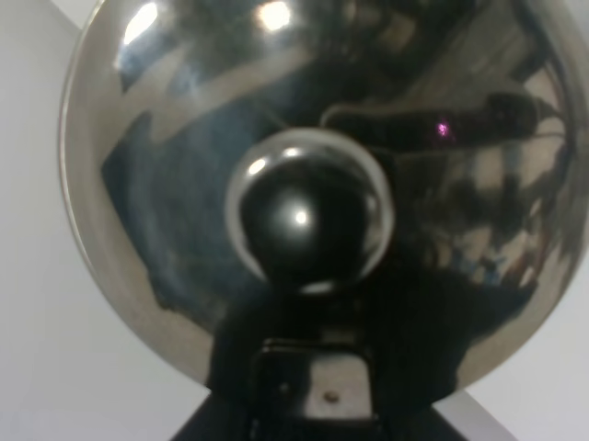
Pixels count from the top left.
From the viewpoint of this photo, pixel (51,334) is 35.1 cm away.
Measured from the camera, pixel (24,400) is 33.9 cm away.
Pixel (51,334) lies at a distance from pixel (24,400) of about 4.1 cm.
